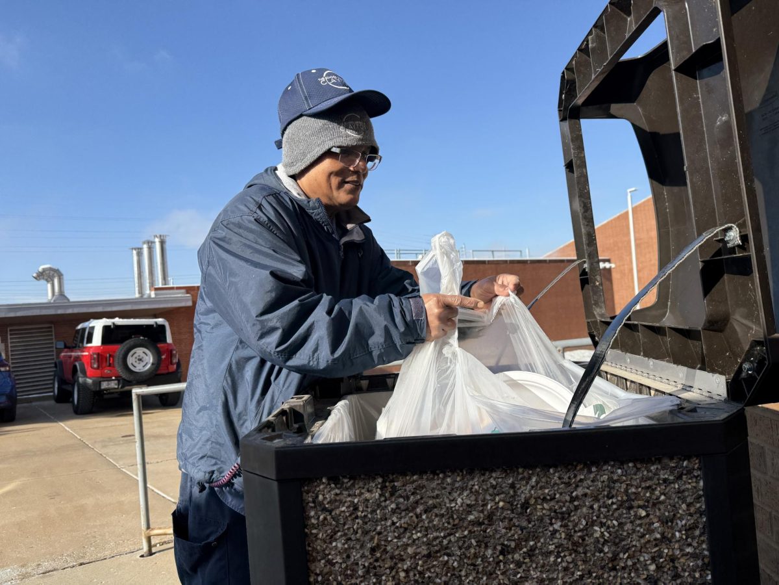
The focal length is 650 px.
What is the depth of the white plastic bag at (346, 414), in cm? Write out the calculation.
Opposite edges: (311, 441), (390, 392)
True span ≈ 23.3 cm
Span in the image = √((390 − 311)² + (441 − 392)²) = 93 px
Depth = focal length × true span ÷ span in the image = 650 × 23.3 ÷ 93 = 162.8 cm
